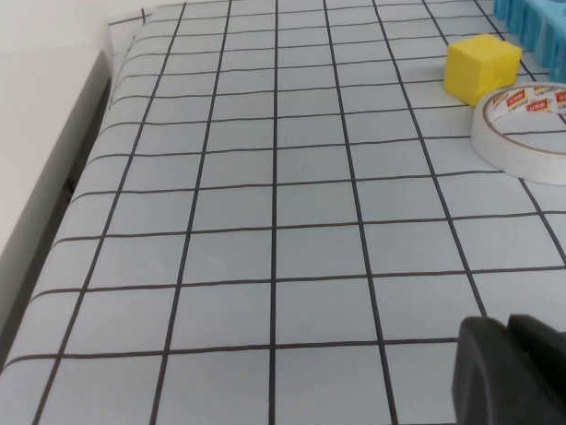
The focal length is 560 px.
[INFO] the point at (555, 5) depth estimate: 42.3 centimeters
[INFO] the point at (473, 251) depth: 30.8 centimeters
[INFO] the point at (205, 48) z distance from camera: 54.7 centimeters
